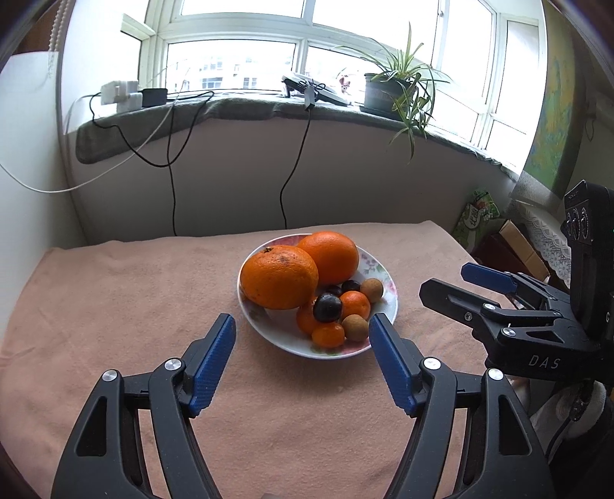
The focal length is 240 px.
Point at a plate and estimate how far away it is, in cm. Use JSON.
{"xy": [276, 326], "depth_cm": 21.7}
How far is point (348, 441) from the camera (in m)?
0.147
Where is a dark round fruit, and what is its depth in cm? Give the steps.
Position in the image: (327, 307)
Endpoints: (324, 322), (330, 293)
Apparent span = √((330 − 324)² + (322 − 293)²) = 30 px
Real span ≈ 2.6 cm
Distance = focal length × real span ÷ apparent span = 240 × 2.6 ÷ 30 = 20.8 cm
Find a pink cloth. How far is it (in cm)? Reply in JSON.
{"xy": [288, 425], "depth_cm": 15.6}
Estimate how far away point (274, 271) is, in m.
0.192
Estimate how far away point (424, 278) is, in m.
0.326
